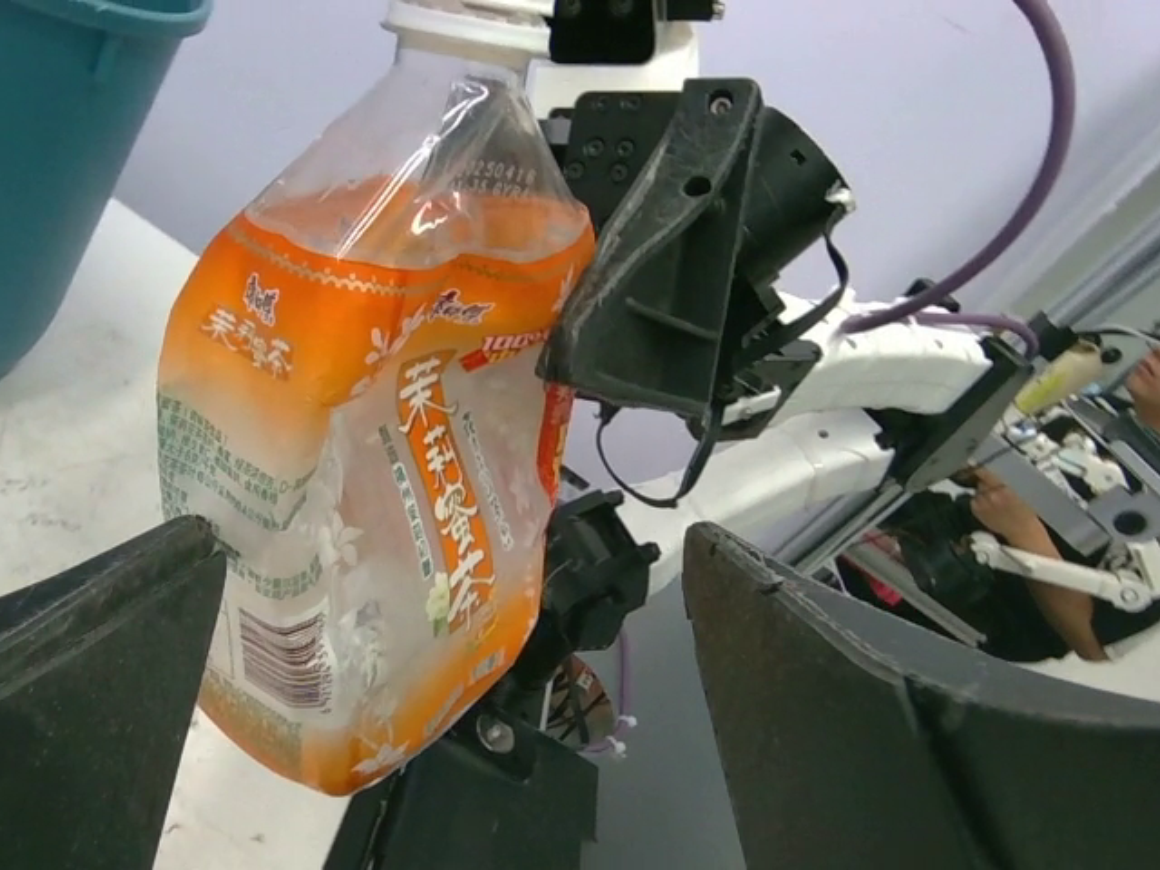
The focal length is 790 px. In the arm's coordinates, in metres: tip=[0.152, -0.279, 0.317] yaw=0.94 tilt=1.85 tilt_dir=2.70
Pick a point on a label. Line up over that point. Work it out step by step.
Label: pixel (361, 454)
Going straight down, the gripper lands at: (381, 617)
Offset right in the picture: about -0.021 m
Offset up in the picture: about 0.005 m
Picture right, in the arm's axes = (cos(yaw), sin(yaw)) = (cos(0.94), sin(0.94)) = (0.590, 0.808)
Picture up, in the arm's axes = (-sin(yaw), cos(yaw)) = (-0.808, 0.590)
Move = offset right * picture right + offset up * picture up = -0.021 * (0.590, 0.808) + 0.005 * (-0.808, 0.590) = (-0.016, -0.014) m
Target = tip + move = (0.152, -0.279) + (-0.016, -0.014) = (0.136, -0.293) m
Length of the move = sqrt((-0.016)^2 + (-0.014)^2) = 0.021 m
Lined up before the move (within 0.02 m)? 0.021 >= 0.02, so no
